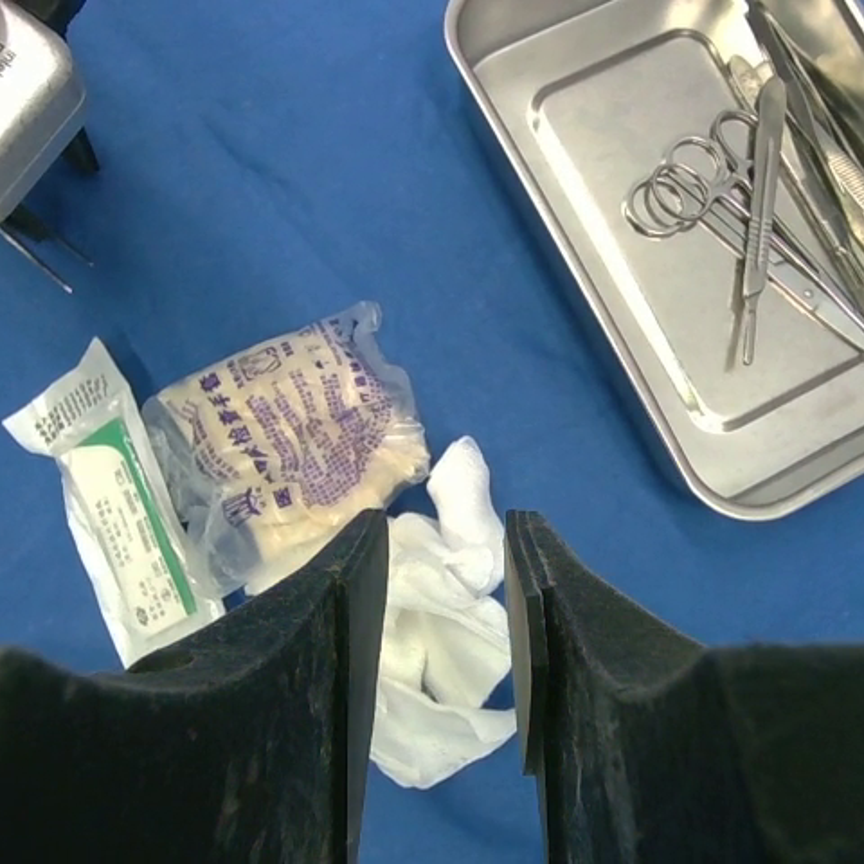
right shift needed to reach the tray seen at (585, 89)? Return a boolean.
True
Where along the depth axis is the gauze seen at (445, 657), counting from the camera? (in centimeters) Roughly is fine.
Its depth is about 24 cm.
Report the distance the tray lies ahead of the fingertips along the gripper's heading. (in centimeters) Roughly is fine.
24 cm or so.
